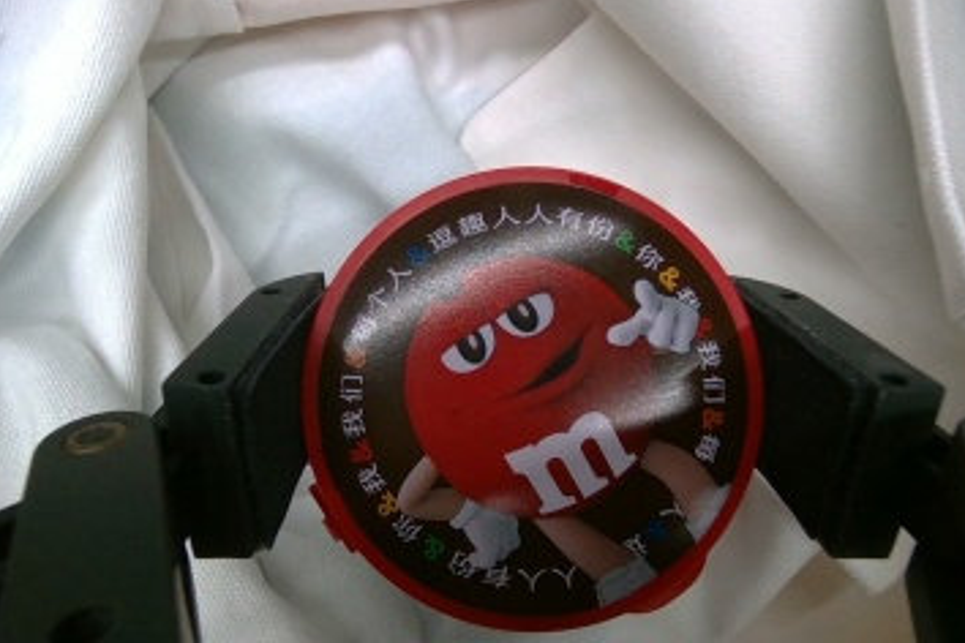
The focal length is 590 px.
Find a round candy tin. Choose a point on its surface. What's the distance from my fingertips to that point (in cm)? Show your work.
Where the fingertips would meet: at (538, 326), depth ≈ 11.2 cm
Round candy tin: at (535, 382), depth ≈ 8.2 cm
Ahead = object depth − fingertip depth = 8.2 − 11.2 = -3.0 cm
Right of the fingertips ≈ -0.3 cm
Down from the fingertips ≈ 0.7 cm
Distance = √(ahead² + right² + down²) = √((-3.0)² + (-0.3)² + 0.7²) = 3.1 cm
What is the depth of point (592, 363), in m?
0.082
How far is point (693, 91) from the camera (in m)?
0.142
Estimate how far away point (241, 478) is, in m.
0.071
